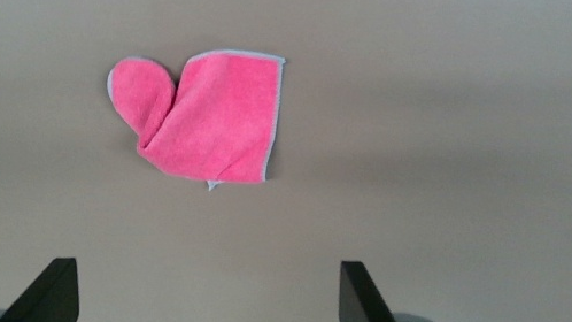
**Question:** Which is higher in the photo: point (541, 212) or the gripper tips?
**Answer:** Point (541, 212) is higher in the photo.

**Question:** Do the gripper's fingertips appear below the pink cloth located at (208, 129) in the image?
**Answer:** Yes.

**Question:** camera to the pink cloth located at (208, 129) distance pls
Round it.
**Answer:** I'd say 50 centimeters.

